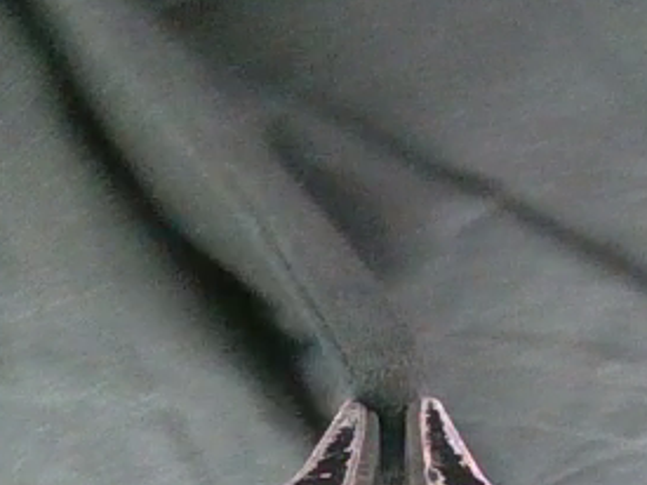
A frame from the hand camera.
### What depth would a depth sensor at the camera report for point (318,175)?
7.0 inches

### What depth would a depth sensor at the camera report for point (219,302)?
7.3 inches

### What depth would a depth sensor at the camera report for point (259,337)?
7.6 inches

### What depth would a depth sensor at the camera report for point (467,424)?
8.7 inches

### What depth would a depth sensor at the camera report for point (502,464)?
9.0 inches

